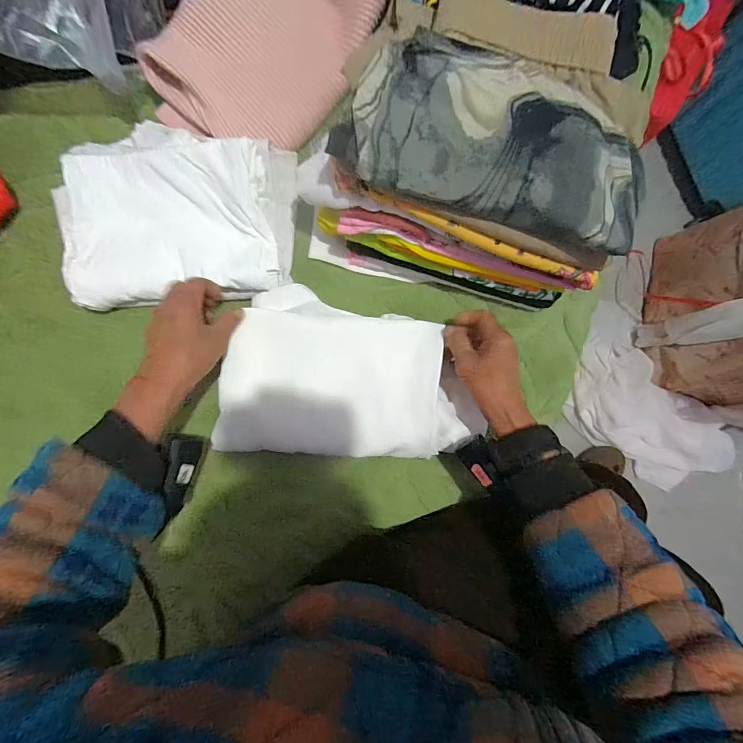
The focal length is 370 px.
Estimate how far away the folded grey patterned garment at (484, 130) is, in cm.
31.3
